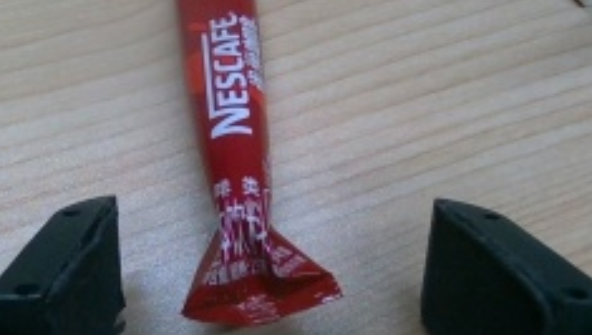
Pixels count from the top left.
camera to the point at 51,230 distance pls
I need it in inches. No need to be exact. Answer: 3 in
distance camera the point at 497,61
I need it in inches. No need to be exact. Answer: 6 in
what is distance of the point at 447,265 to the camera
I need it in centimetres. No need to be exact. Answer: 9 cm
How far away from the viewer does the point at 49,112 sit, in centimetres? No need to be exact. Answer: 13 cm
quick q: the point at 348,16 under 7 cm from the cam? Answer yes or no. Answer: no
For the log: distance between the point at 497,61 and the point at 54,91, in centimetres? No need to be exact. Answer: 11 cm
